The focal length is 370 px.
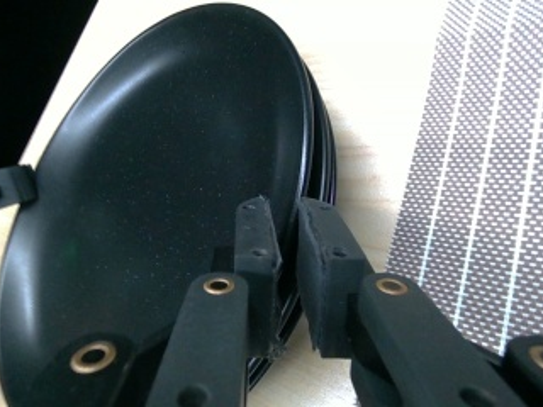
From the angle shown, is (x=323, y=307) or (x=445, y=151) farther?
(x=445, y=151)

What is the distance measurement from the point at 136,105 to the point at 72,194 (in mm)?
74

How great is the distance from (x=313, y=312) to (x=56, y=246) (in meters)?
0.209

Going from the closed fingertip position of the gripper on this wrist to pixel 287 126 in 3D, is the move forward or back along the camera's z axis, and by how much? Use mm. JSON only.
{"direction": "forward", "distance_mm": 29}

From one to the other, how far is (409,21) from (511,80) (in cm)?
5.7

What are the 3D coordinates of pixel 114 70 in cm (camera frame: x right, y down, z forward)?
(-10.2, -8.7, 23.4)

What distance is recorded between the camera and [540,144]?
0.126m

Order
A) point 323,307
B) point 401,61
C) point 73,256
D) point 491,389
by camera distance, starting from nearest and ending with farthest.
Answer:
point 491,389 → point 323,307 → point 401,61 → point 73,256

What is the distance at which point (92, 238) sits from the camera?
22.5 centimetres

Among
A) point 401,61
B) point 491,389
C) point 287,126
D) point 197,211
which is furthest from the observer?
point 197,211

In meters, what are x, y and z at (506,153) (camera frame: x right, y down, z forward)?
(0.080, -0.017, 0.130)

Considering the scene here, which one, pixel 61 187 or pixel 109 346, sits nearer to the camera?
pixel 109 346

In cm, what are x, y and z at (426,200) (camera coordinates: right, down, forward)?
(5.7, -0.1, 14.0)

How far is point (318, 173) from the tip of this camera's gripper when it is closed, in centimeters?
2.1

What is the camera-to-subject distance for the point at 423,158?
0.146 m

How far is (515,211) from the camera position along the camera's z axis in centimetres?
12.3

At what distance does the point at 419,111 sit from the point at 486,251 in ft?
0.205

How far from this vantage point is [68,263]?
0.223 m

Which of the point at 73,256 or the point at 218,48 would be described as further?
the point at 73,256

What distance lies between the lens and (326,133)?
0.410 ft

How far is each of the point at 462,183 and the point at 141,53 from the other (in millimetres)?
194

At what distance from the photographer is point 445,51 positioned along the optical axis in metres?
0.156

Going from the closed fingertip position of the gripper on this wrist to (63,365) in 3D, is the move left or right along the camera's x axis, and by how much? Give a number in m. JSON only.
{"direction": "left", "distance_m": 0.033}

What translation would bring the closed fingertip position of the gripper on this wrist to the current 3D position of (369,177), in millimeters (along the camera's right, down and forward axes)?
(38, -17, 44)

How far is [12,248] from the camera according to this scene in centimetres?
22.7

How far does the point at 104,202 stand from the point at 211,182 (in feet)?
0.286

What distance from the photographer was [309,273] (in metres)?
0.085
